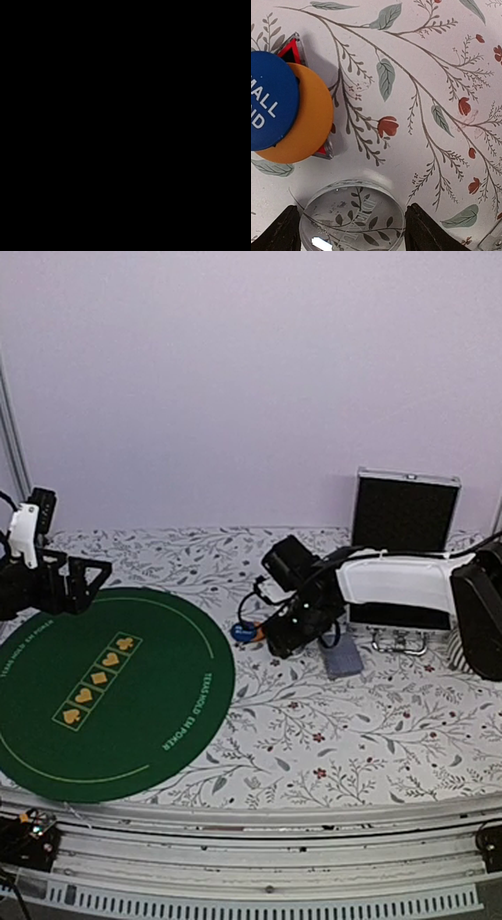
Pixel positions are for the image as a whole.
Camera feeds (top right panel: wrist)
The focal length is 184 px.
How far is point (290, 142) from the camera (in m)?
0.08
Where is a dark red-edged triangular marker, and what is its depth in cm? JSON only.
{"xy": [291, 48], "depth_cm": 8.5}
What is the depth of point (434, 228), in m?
0.06
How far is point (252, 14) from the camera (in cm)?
9.3
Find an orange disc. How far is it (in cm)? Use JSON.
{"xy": [312, 127], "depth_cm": 8.1}
